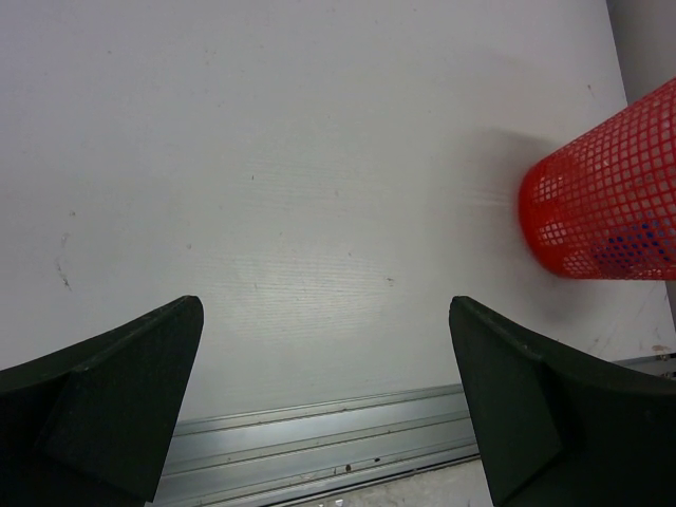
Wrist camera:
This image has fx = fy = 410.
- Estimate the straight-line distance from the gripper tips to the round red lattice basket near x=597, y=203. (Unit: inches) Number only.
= 15.8
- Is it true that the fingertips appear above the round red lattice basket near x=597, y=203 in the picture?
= no
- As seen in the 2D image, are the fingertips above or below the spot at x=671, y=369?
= above
